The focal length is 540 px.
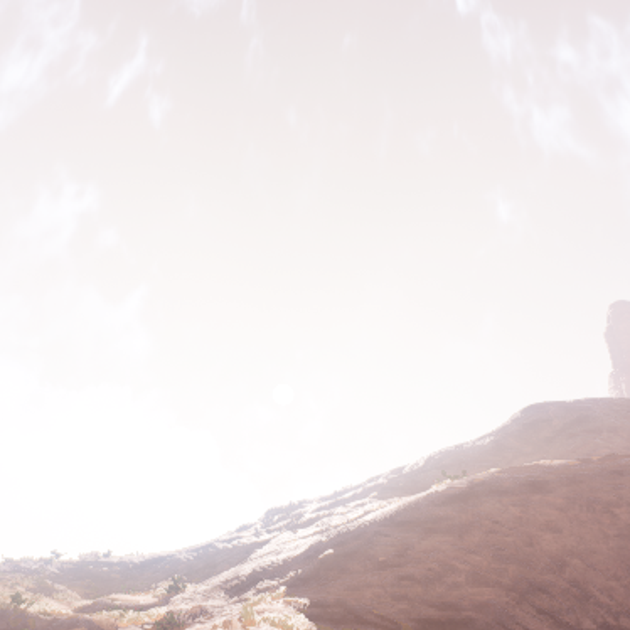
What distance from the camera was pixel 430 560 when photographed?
13.9m

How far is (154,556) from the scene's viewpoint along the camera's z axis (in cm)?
2919

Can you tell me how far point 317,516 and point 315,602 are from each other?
597 inches

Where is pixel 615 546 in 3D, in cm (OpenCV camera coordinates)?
(752, 601, 1423)

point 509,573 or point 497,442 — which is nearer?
point 509,573

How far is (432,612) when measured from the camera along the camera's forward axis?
464 inches

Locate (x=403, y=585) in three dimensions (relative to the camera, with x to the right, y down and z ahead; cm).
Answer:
(207, 665, 1295)

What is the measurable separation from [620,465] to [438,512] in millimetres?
5897

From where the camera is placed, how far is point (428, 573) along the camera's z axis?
13306 millimetres

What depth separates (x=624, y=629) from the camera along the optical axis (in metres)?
11.9

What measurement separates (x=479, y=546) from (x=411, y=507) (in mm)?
3082

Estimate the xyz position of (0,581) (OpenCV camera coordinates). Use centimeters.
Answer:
(-1475, 1264, 2302)

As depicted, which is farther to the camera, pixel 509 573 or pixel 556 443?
pixel 556 443

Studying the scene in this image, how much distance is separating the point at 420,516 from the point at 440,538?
162 centimetres

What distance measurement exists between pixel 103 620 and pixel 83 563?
16.1 m

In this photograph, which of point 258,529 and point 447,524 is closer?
point 447,524

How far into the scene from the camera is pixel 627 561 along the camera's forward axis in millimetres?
13770

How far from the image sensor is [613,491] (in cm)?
1600

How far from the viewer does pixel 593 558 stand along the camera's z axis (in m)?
13.9

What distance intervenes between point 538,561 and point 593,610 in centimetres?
158

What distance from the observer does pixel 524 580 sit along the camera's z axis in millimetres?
12957

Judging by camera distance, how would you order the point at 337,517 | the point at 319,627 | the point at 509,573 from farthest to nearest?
the point at 337,517 → the point at 509,573 → the point at 319,627

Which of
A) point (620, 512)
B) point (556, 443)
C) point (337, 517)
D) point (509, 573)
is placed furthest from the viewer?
point (556, 443)
